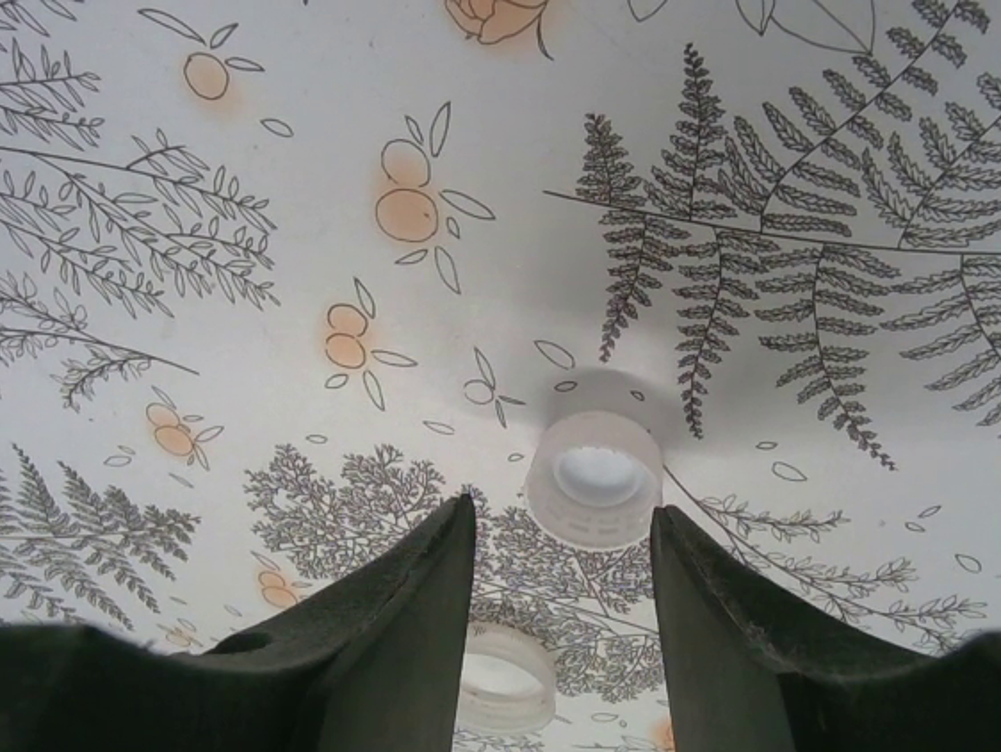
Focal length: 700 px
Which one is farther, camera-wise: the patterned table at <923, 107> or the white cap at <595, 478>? white cap
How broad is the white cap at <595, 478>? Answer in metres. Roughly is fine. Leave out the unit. 0.03
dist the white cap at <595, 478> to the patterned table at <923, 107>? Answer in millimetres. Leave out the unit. 99
